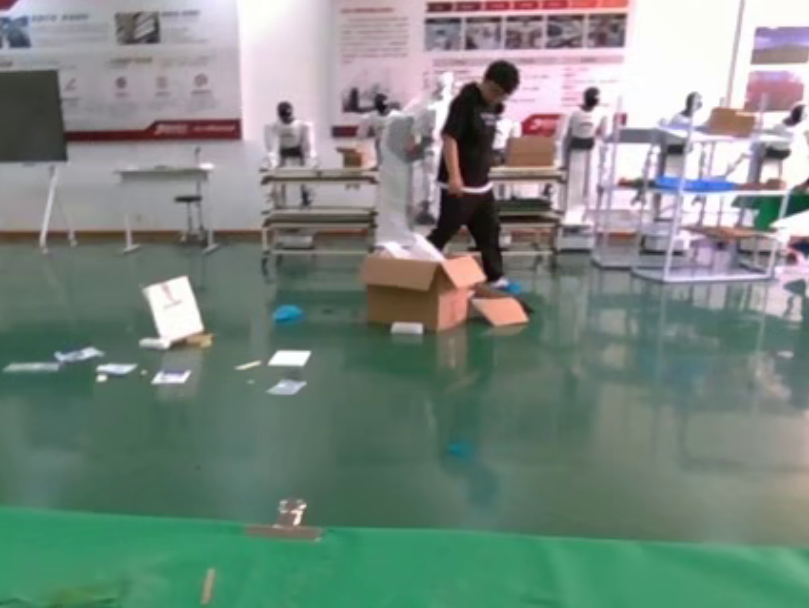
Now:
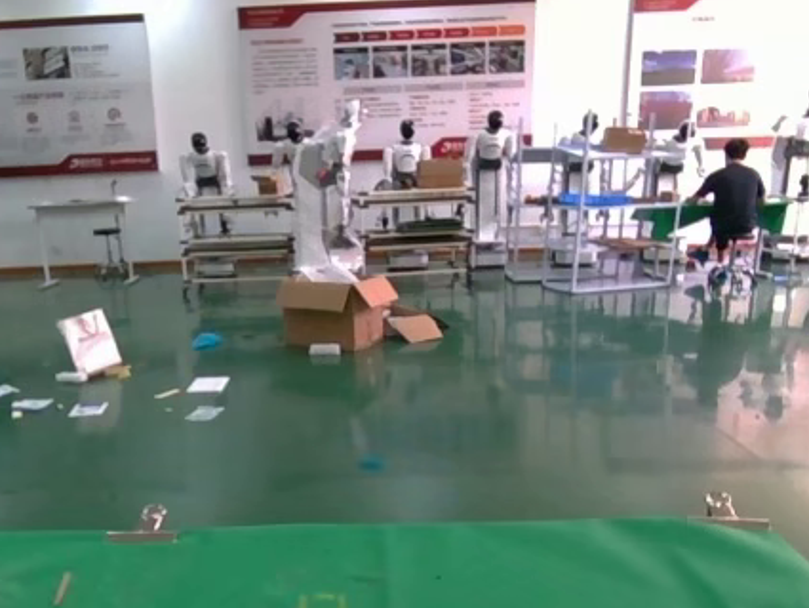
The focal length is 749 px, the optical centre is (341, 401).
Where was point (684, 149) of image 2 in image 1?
[792, 133]
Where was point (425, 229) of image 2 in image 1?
[510, 209]
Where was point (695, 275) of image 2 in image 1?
[797, 268]
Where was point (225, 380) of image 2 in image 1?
[307, 354]
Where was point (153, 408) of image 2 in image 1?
[234, 380]
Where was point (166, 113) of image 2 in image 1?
[253, 81]
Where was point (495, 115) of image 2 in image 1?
[592, 92]
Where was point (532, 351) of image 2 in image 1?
[615, 340]
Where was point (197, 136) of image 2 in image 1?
[283, 105]
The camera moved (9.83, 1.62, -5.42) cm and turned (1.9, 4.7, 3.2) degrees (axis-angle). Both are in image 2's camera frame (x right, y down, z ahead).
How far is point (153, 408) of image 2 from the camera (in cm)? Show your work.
Match in image 1: (234, 380)
Lens distortion: small
With the camera's turn undone = (234, 380) rotated by (-1.9, -4.7, -3.2) degrees = (170, 413)
Parallax in x = 170 − 153 = 17 px
Pixels from centre = 170 − 341 = -171 px
Depth = (focal length × move right − pixels from centre × move ahead) / parallax = (749 × 9.83 − (-171) × (-5.42)) / 17 = (7362.67 − 926.82) / 17 = 6435.85 / 17 = 378.6 cm
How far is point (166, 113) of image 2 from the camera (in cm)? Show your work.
Match in image 1: (253, 81)
Lens distortion: small
With the camera's turn undone = (253, 81) rotated by (-1.9, -4.7, -3.2) degrees = (174, 113)
Parallax in x = 174 − 166 = 8 px, too small to triangulate
Depth ≈ 699.6 cm
